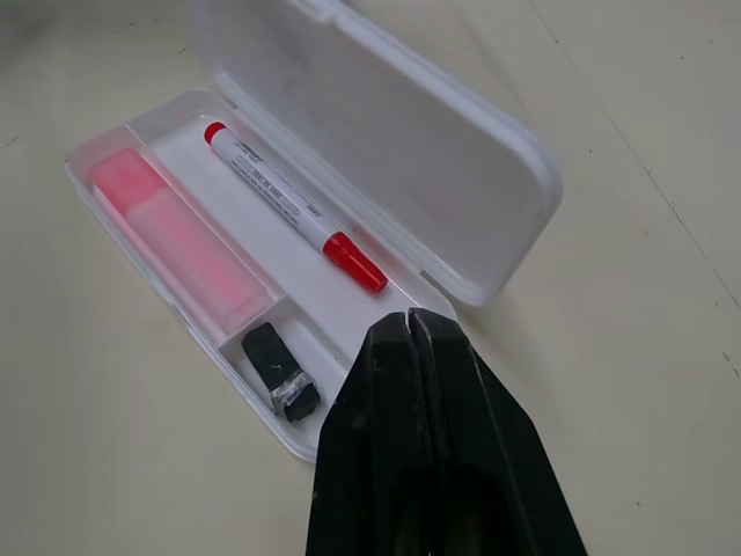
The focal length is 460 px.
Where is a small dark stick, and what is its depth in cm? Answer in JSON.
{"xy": [294, 394], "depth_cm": 17.4}
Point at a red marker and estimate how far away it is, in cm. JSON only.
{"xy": [307, 219], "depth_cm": 21.7}
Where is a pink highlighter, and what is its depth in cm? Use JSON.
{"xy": [204, 275], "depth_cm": 20.3}
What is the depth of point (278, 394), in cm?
17.5
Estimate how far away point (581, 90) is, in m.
0.29
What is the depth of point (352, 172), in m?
0.22
